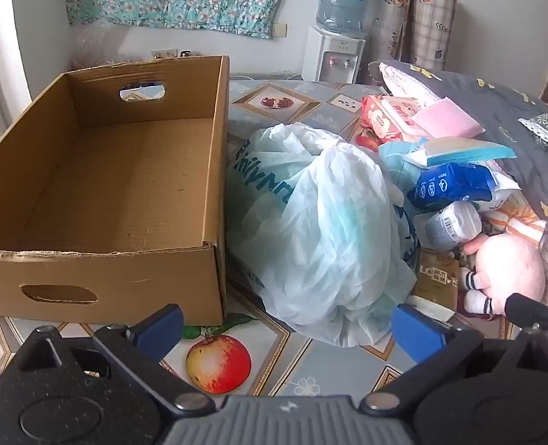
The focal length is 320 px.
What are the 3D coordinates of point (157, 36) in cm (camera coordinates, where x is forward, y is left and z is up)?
(160.2, 69.4, 109.5)

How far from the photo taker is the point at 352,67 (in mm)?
1683

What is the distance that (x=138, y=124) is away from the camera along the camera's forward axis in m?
0.52

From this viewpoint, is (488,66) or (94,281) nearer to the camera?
(94,281)

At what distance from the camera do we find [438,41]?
1.54 metres

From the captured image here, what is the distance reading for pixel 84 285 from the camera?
217 mm

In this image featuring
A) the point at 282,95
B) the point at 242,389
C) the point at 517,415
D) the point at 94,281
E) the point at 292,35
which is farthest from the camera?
the point at 292,35

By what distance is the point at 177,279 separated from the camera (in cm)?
23.9

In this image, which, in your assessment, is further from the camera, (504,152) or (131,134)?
(131,134)

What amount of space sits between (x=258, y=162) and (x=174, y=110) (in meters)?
0.27

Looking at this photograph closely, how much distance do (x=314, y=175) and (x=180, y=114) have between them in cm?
32.4

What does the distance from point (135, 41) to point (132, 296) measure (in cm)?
190.0

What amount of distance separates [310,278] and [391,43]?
1.87m

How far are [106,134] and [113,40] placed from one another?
60.82 inches

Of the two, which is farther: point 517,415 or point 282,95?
point 282,95

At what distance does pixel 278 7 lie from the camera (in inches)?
62.38

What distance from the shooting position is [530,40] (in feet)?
5.31

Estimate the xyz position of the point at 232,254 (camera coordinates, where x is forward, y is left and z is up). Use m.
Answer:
(0.334, 0.043, -0.033)

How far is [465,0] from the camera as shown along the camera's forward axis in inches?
58.03

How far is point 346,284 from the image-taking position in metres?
0.27

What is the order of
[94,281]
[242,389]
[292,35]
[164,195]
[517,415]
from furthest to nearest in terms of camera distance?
1. [292,35]
2. [164,195]
3. [242,389]
4. [94,281]
5. [517,415]

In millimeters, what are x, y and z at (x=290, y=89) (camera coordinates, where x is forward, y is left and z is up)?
(655, -33, 286)

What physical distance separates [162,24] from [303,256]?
184.0cm
